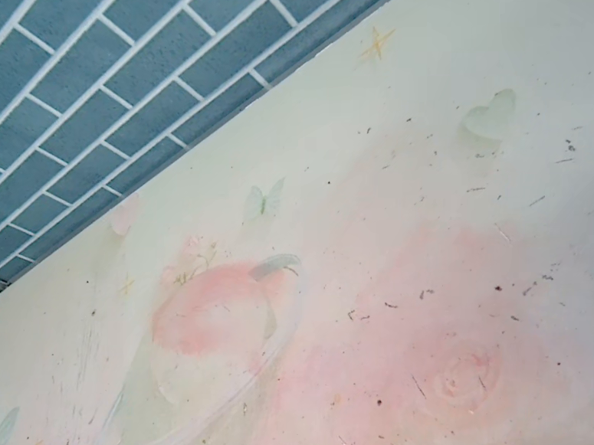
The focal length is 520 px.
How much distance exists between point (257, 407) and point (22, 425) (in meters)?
0.385

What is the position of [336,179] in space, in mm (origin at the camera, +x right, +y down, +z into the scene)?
(32, -27, 419)

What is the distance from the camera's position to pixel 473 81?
1.220 feet

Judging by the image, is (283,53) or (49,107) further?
(49,107)

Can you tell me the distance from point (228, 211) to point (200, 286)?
71 millimetres

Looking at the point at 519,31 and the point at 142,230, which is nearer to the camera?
the point at 519,31

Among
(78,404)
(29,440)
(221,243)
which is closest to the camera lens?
(221,243)

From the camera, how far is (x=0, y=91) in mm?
563

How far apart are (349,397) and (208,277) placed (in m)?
0.196

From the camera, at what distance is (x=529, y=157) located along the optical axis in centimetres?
31.8

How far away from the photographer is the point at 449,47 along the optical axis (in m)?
0.398

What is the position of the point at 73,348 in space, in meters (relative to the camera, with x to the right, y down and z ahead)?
(-0.253, 0.137, 0.585)

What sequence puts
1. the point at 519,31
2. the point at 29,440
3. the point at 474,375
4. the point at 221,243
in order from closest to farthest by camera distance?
the point at 474,375 < the point at 519,31 < the point at 221,243 < the point at 29,440

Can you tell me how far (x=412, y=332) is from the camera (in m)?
0.316

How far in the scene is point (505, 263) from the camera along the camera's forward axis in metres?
0.298

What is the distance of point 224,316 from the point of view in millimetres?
438

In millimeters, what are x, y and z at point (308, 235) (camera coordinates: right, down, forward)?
(11, 13, 412)

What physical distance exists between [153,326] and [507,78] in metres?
0.358

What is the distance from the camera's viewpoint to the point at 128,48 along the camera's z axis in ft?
1.749

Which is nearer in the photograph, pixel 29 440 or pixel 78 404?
pixel 78 404

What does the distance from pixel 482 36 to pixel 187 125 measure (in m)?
0.338

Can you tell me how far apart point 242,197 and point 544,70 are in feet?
0.852

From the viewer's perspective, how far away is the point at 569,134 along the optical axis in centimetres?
30.8
